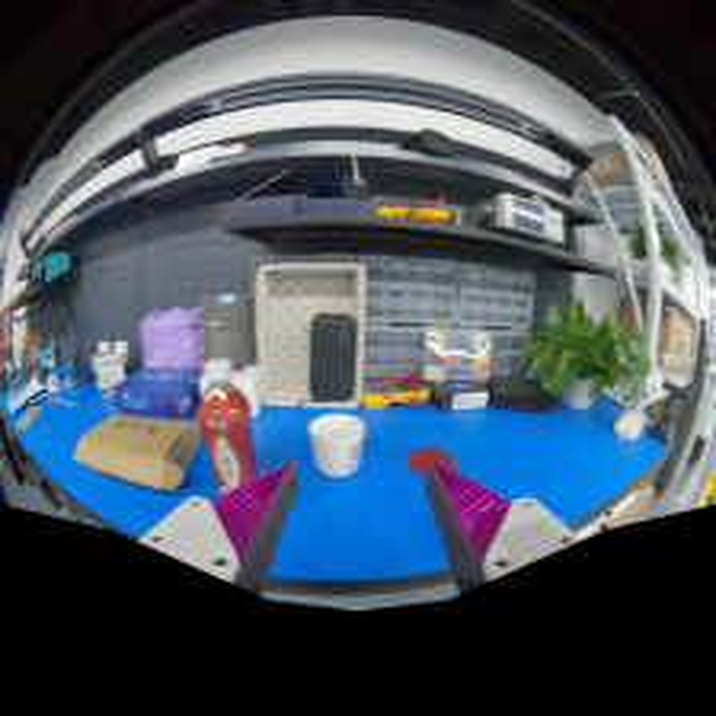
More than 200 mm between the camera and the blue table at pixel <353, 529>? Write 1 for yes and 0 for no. 1
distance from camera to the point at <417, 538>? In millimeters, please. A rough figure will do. 304 mm
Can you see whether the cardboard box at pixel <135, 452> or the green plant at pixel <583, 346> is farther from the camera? the green plant
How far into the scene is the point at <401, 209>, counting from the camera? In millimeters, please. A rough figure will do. 620 mm
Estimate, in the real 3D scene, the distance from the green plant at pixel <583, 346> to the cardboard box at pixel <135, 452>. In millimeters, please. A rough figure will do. 1019 mm
